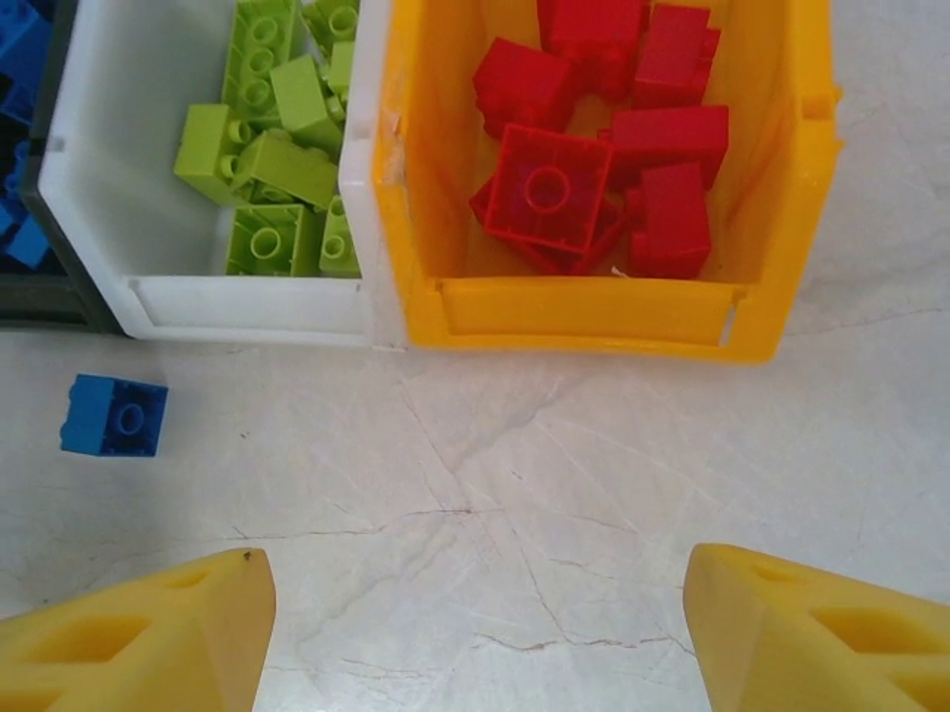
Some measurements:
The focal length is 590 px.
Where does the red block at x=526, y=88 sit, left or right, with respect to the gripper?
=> My answer: right.
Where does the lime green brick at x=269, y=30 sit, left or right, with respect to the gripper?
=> My answer: left.
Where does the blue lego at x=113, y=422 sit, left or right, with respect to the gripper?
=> My answer: left.
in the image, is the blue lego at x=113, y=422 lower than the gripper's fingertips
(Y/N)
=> N.
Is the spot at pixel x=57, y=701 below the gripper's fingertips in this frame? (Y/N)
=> Y.
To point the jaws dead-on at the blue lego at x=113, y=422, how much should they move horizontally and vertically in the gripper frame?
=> Aligning the claw with the blue lego at x=113, y=422 in the gripper frame takes 5.8 inches left and 2.2 inches down.
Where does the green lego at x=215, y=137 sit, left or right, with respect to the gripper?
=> My answer: left.
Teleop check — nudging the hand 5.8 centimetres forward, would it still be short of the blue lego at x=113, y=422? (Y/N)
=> Y.
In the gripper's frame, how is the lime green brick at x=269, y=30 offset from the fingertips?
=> Shift 3.8 inches left, 3.6 inches up and 9.6 inches forward.
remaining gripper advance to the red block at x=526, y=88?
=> Around 6.5 inches forward.
